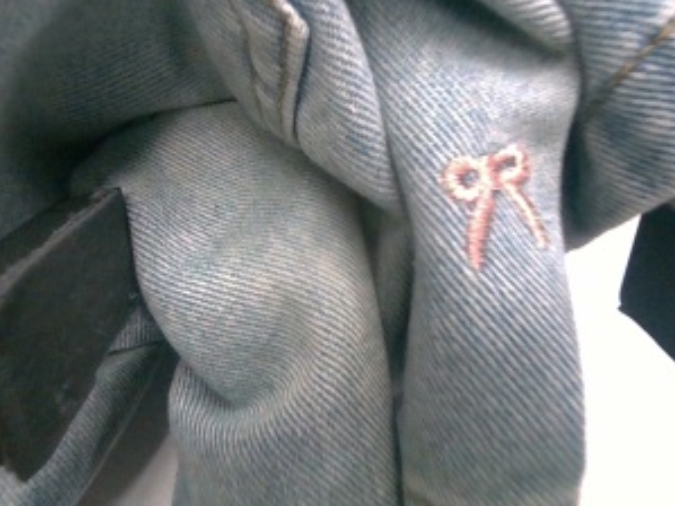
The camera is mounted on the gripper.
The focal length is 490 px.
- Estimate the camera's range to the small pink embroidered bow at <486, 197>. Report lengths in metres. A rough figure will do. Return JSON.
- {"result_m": 0.07}
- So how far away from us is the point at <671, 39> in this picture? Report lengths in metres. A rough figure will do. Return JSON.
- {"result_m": 0.06}
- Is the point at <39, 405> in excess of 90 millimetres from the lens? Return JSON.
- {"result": false}
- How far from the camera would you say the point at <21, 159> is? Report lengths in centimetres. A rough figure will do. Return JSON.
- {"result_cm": 9}
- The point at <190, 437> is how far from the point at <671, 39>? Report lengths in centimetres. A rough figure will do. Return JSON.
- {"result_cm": 9}
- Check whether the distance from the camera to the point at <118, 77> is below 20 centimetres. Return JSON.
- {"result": true}
